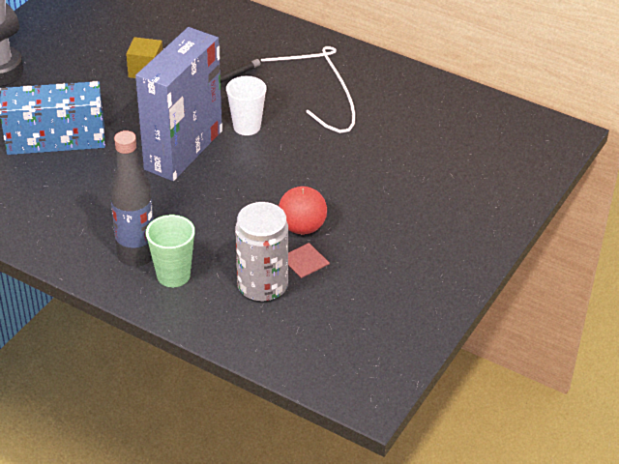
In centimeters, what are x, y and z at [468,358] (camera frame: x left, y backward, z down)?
(-34.6, -301.7, 27.4)

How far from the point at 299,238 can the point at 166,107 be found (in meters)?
0.290

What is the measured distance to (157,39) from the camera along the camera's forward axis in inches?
100.58

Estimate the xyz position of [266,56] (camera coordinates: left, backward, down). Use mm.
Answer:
(78, -2521, -319)

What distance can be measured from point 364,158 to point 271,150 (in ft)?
0.513

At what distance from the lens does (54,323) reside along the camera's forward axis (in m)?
3.073

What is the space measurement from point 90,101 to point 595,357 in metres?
1.330

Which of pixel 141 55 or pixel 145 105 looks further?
pixel 141 55

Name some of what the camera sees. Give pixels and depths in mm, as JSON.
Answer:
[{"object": "jar", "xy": [262, 251], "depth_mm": 1997}, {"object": "box", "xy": [52, 118], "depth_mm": 2271}]

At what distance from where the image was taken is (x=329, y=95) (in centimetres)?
244.1

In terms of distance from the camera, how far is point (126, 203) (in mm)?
2035

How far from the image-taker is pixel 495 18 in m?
2.451

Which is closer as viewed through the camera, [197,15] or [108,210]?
[108,210]

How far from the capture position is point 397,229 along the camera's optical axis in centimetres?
219.3

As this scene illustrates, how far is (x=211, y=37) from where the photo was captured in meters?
2.229

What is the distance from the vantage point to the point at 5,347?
301.9 centimetres

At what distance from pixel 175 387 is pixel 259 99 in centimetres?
86.8
